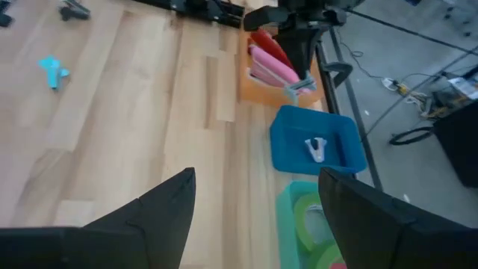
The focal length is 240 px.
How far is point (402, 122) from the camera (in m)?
2.099
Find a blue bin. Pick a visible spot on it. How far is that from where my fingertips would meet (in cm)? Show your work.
Where the fingertips would meet: at (260, 177), depth ≈ 10.9 cm
Blue bin: at (301, 124), depth ≈ 54.4 cm
Forward = object depth - fingertip depth = 54.4 - 10.9 = 43.5 cm
Right of the fingertips ≈ 13.4 cm
Down from the fingertips ≈ -4.5 cm
Distance = √(forward² + right² + down²) = √(43.5² + 13.4² + (-4.5)²) = 45.7 cm
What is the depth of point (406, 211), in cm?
6.5
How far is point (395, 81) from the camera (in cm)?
237.6
